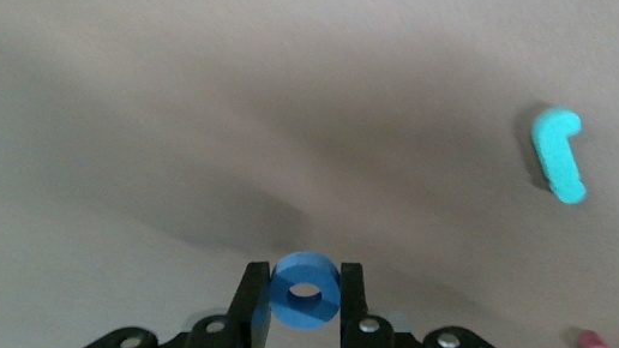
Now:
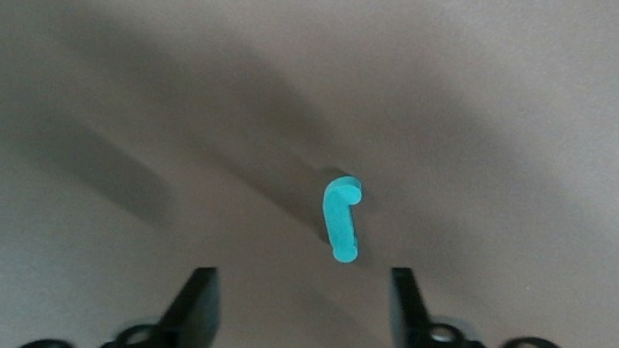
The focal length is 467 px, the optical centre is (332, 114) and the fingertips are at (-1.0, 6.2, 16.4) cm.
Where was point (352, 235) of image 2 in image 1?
[575, 170]
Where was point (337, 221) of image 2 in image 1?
[557, 155]
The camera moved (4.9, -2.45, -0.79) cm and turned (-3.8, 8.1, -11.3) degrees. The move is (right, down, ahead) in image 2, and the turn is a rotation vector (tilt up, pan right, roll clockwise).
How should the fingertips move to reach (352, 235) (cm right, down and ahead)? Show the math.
Same point in image 1: (575, 170)
Lens distortion: small
Without the rotation = (575, 170) rotated by (3.8, -8.1, 11.3) degrees = (484, 174)
Disparity in x = 484 - 352 = 132 px
Pixels from centre = 484 - 332 = 152 px
Depth = (focal length * move right - pixels from centre * move ahead) / disparity = (467 * 4.9 - 152 * (-0.79)) / 132 = (2288.3 - (-120.08)) / 132 = 2408.38 / 132 = 18.2 cm
Right of the camera = (x - centre x) * depth / focal length = (352 - 332) * 18.2 / 467 = 0.8 cm
Down from the camera = (y - centre y) * depth / focal length = (235 - 114) * 18.2 / 467 = 4.7 cm
Offset = (right, down, depth) - fingertips = (0.8, 4.7, 18.2) - (-1.0, 6.2, 16.4) = (1.8, -1.5, 1.8) cm
Is that point where the fingertips would close? no
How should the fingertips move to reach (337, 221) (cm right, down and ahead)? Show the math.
Same point in image 1: (557, 155)
Lens distortion: small
Without the rotation = (557, 155) rotated by (3.8, -8.1, 11.3) degrees = (471, 157)
Disparity in x = 471 - 337 = 134 px
Pixels from centre = 471 - 332 = 139 px
Depth = (focal length * move right - pixels from centre * move ahead) / disparity = (467 * 4.9 - 139 * (-0.79)) / 134 = (2288.3 - (-109.81)) / 134 = 2398.11 / 134 = 17.9 cm
Right of the camera = (x - centre x) * depth / focal length = (337 - 332) * 17.9 / 467 = 0.2 cm
Down from the camera = (y - centre y) * depth / focal length = (221 - 114) * 17.9 / 467 = 4.1 cm
Offset = (right, down, depth) - fingertips = (0.2, 4.1, 17.9) - (-1.0, 6.2, 16.4) = (1.2, -2.1, 1.5) cm
Is that point where the fingertips would close? no
